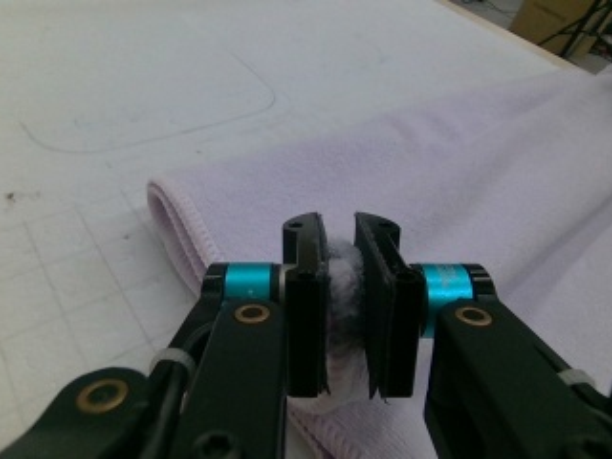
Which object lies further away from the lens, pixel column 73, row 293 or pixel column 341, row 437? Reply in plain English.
It's pixel column 73, row 293.
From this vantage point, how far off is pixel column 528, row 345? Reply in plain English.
Its depth is about 65 millimetres.
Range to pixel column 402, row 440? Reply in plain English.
Around 112 millimetres.
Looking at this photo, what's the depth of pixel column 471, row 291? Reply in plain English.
It's about 83 millimetres away.
